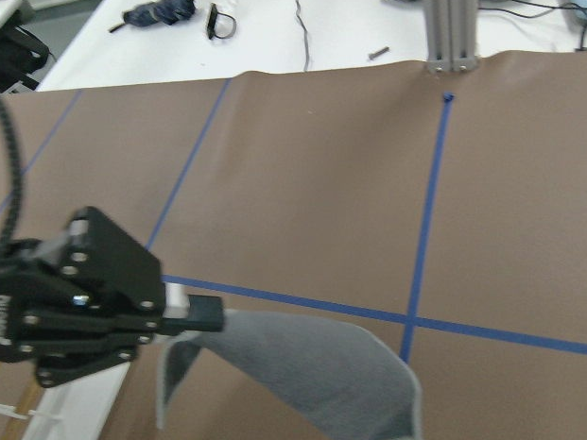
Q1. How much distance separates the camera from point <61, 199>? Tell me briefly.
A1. Estimated at 80.3 cm.

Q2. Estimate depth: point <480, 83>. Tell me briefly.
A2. It's roughly 60.4 cm from the lens.

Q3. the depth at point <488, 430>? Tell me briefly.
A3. It's about 40.0 cm away.

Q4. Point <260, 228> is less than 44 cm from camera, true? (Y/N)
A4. N

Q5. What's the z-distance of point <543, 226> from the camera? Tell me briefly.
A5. It's roughly 47.6 cm from the lens.

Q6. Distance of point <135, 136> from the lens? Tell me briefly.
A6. Roughly 82.4 cm from the viewpoint.

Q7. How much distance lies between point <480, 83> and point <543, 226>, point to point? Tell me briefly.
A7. I'd say 23.5 cm.

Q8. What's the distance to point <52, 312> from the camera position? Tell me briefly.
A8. 22.6 cm.

